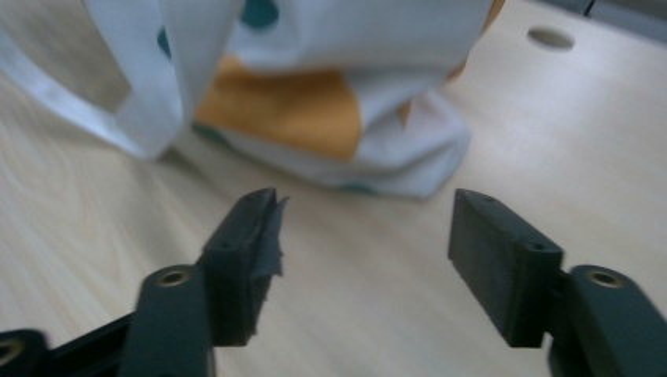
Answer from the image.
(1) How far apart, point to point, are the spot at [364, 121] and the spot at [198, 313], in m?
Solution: ~0.122 m
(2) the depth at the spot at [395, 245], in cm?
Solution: ~19.7 cm
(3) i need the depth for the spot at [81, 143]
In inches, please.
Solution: ~9.3 in
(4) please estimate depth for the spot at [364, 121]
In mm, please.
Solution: ~160 mm
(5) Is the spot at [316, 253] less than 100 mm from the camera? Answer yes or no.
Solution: No
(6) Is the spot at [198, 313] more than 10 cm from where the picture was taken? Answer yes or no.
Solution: No
